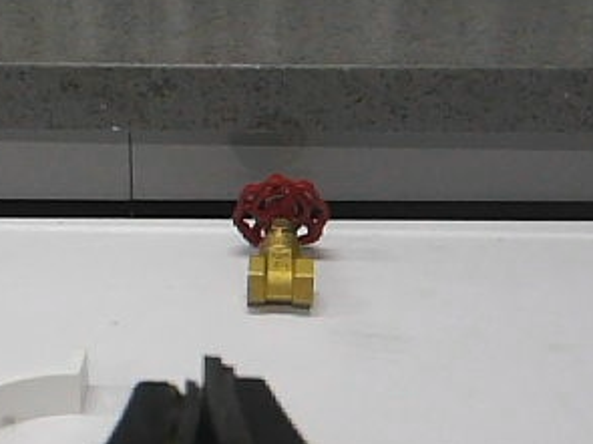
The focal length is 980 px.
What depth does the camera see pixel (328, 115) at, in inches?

roughly 22.2 in

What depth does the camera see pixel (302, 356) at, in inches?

roughly 18.4 in

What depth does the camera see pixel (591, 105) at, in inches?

roughly 22.4 in

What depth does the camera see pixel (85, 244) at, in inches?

roughly 21.8 in

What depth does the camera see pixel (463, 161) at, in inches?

roughly 23.3 in

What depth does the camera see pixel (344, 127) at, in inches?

roughly 22.4 in

